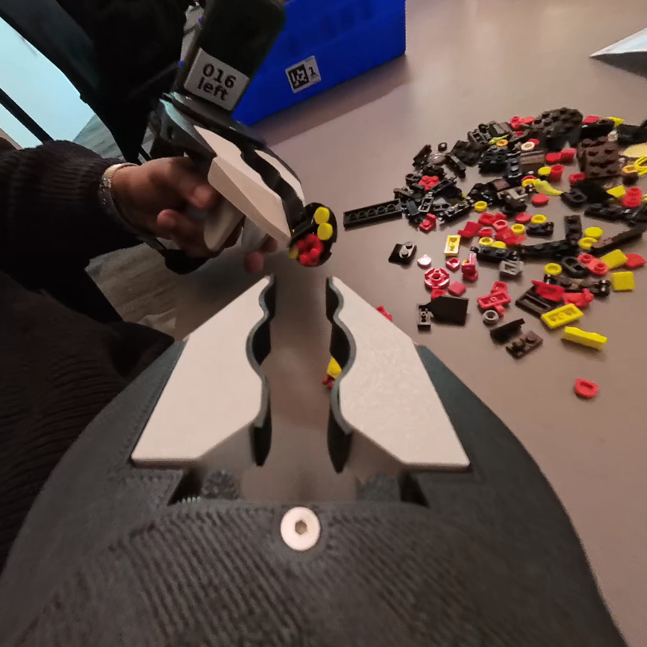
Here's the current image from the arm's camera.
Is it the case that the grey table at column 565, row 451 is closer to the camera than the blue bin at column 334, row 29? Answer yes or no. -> yes
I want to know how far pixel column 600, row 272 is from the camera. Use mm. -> Around 187 millimetres.
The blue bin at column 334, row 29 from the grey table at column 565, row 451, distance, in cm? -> About 46.6 centimetres, straight-line.
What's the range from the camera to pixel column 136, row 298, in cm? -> The camera is 154.1 centimetres from pixel column 136, row 298.
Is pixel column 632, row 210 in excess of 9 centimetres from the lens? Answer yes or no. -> yes
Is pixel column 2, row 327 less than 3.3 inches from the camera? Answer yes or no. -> no
